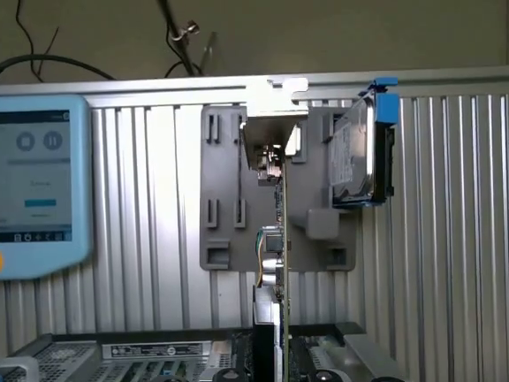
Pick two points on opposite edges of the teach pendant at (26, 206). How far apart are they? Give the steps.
Actual size ~ 22.8 cm
Edge pixels: (26, 95), (26, 278)
Apparent size = 278 - 95 = 183 px
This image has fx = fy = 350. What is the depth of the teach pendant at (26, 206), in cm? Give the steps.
Distance from the camera = focal length * actual size / apparent size = 350 * 22.8 / 183 = 43.6 cm
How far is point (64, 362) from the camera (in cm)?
39.8
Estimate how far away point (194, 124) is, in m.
0.465
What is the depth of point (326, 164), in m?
0.460
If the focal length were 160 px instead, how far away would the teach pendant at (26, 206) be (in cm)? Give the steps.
Distance from the camera = focal length * actual size / apparent size = 160 * 22.8 / 183 = 19.9 cm
